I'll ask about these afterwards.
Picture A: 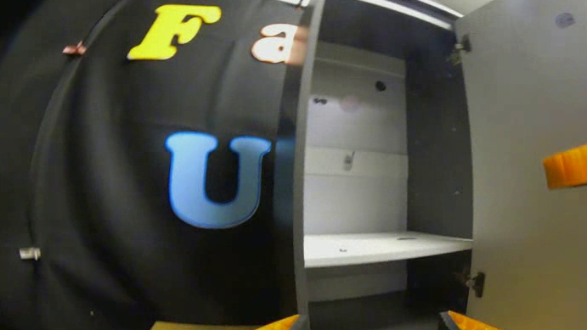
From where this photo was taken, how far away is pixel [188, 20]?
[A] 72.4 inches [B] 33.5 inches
[B]
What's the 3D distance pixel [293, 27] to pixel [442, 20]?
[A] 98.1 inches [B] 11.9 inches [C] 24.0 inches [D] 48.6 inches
[C]
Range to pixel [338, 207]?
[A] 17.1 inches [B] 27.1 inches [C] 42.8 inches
[B]
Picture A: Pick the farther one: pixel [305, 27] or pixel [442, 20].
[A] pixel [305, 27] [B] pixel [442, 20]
[B]
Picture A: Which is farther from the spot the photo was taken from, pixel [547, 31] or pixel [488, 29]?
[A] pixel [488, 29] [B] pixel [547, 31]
[A]
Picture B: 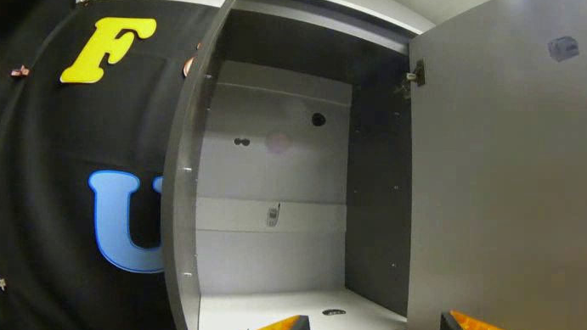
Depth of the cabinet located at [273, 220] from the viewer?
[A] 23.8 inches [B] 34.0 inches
[A]
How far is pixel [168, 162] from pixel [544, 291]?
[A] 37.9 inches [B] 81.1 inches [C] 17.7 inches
[C]
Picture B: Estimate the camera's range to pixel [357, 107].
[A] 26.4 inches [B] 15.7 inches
[A]
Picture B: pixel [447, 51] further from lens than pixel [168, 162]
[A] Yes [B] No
[A]
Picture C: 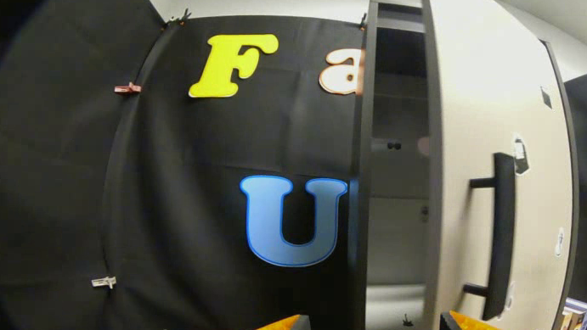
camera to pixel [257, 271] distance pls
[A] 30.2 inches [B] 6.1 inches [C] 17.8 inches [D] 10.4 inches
[A]
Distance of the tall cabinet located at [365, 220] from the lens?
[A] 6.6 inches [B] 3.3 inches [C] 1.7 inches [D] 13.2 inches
[D]
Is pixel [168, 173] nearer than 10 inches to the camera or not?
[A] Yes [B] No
[B]
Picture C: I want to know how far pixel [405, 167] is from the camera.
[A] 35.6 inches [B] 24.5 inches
[B]
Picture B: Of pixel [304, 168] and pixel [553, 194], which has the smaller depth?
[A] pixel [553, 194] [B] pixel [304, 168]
[A]
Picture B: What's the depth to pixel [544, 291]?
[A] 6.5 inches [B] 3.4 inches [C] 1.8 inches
[A]
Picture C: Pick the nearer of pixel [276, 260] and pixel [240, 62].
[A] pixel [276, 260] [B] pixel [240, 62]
[A]
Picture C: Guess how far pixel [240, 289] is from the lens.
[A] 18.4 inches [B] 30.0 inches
[B]
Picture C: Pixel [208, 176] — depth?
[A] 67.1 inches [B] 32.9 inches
[B]
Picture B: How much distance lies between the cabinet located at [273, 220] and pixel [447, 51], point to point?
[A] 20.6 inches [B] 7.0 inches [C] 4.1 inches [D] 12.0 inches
[A]
